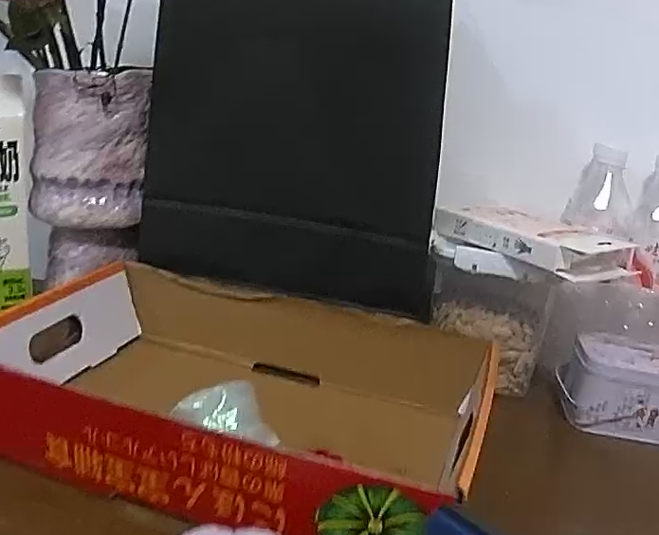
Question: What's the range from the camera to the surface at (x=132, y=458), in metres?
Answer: 0.364

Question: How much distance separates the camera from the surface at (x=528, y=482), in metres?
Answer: 0.467

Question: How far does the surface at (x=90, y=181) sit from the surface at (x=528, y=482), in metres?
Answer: 0.441

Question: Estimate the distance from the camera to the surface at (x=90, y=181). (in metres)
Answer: 0.602

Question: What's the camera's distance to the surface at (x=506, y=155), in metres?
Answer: 0.644

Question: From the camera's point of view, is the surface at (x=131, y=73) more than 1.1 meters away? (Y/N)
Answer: N

